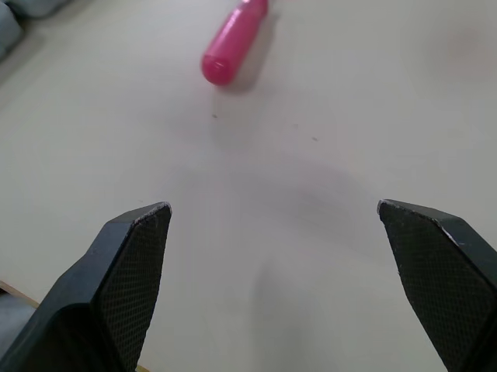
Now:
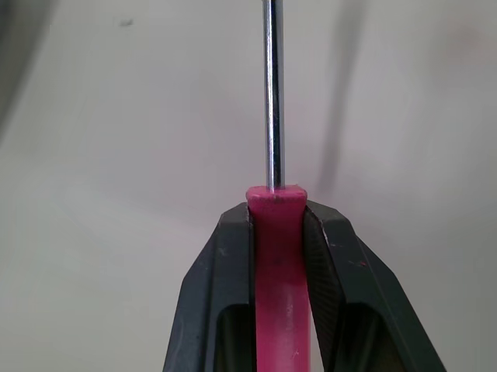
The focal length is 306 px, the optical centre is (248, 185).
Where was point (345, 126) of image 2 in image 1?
out of view
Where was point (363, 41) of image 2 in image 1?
out of view
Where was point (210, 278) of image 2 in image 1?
on the gripper
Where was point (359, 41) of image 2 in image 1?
out of view
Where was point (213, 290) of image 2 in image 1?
on the gripper
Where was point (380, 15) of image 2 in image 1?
out of view
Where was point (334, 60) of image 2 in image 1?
out of view
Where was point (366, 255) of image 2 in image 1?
on the gripper
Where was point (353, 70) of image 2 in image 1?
out of view
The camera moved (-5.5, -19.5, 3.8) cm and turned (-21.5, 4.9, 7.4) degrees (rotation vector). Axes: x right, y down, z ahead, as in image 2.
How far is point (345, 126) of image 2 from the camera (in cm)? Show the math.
Match in image 1: out of view, so can't triangulate
Depth ≈ 12.0 cm
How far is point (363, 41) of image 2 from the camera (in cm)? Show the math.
Match in image 1: out of view, so can't triangulate
Depth ≈ 12.4 cm
